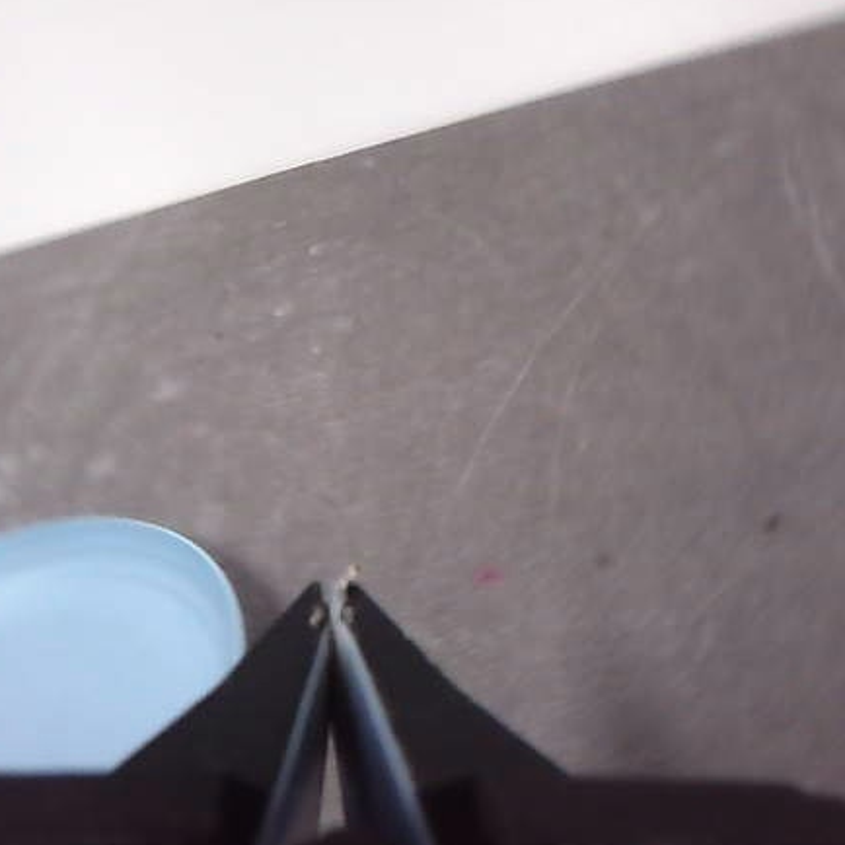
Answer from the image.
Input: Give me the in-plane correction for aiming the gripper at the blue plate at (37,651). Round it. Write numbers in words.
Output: Left: eleven centimetres, then down: twelve centimetres
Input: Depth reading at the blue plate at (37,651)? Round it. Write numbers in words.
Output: Thirty-three centimetres
